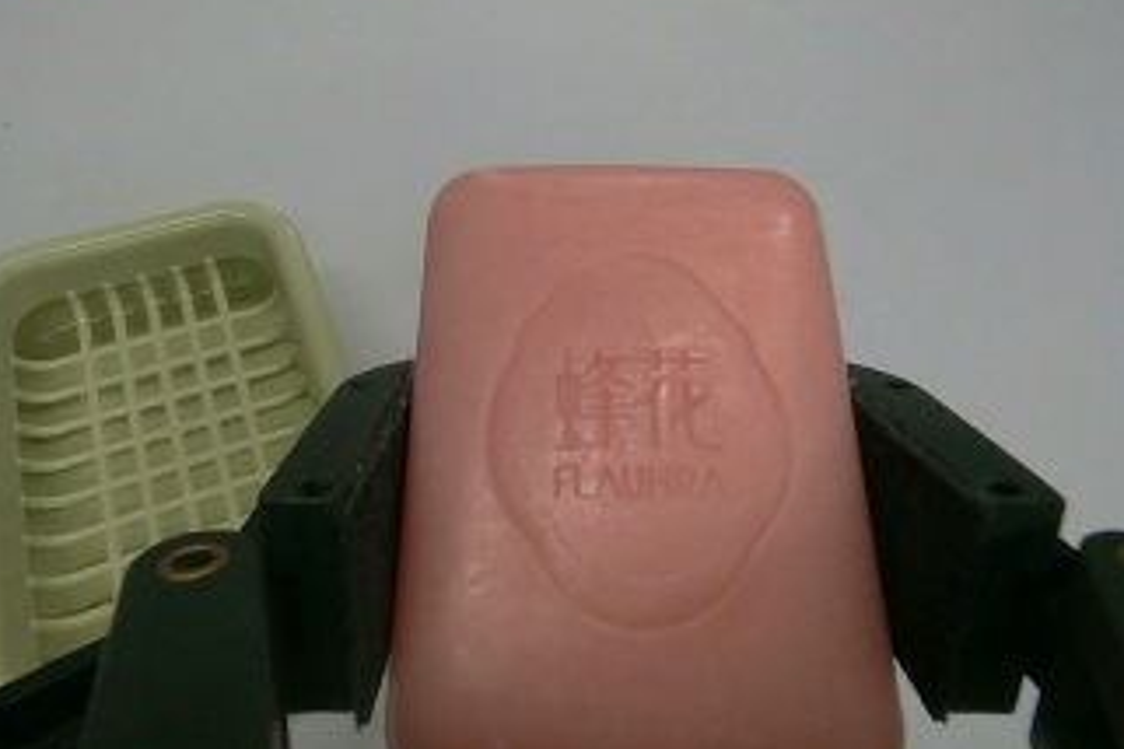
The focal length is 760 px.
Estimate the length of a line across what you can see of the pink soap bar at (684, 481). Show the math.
Physical span ≈ 4.7 cm
Edge pixels: (407, 481), (859, 481)
Span in pixels = 859 - 407 = 452 px
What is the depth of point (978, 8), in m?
0.34
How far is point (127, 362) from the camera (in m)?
0.20
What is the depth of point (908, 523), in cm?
7.5
